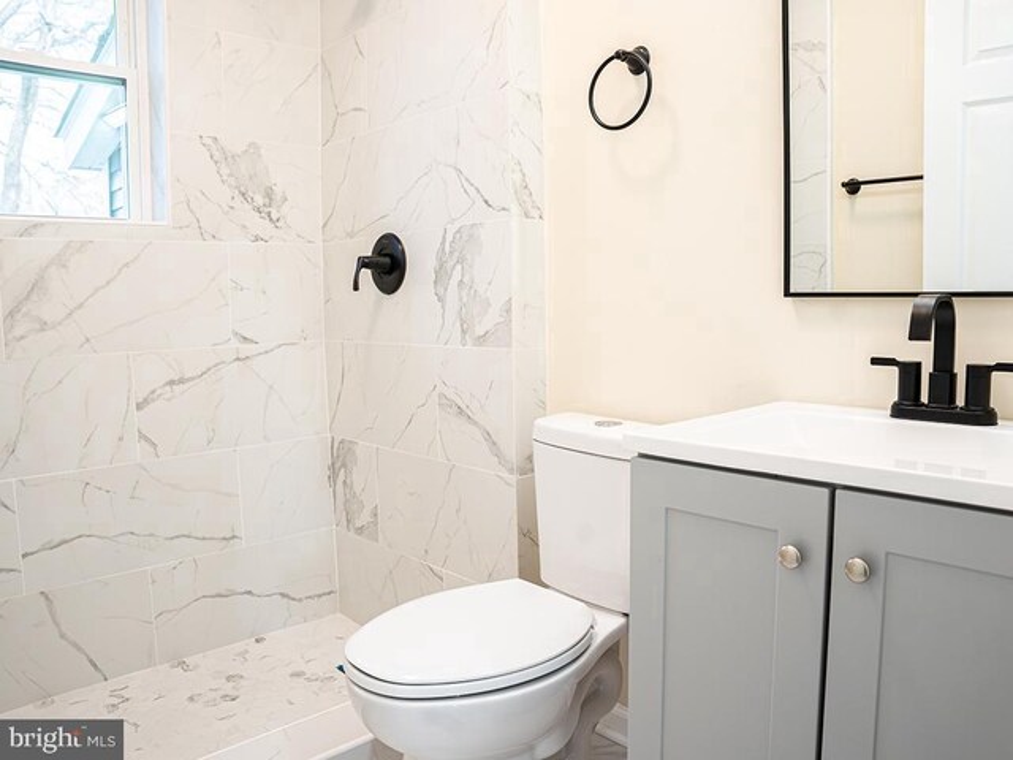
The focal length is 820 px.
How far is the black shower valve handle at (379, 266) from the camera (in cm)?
226.2
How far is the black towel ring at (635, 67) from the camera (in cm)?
177.3
